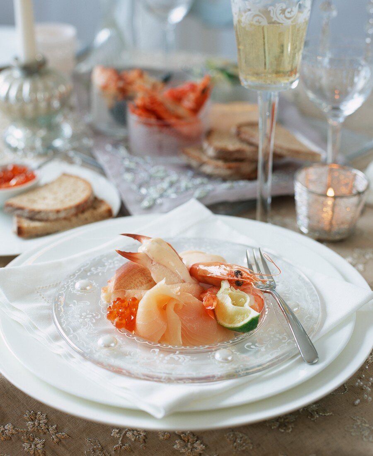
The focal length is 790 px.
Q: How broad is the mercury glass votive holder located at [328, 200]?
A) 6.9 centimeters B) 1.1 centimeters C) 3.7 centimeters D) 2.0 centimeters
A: A
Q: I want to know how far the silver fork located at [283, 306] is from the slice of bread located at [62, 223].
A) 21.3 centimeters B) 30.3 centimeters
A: B
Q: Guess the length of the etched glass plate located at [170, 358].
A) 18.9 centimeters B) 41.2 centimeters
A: A
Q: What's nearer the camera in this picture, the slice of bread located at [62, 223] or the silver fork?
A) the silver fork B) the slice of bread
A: A
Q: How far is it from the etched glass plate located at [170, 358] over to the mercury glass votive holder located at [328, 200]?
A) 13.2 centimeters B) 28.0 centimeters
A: B
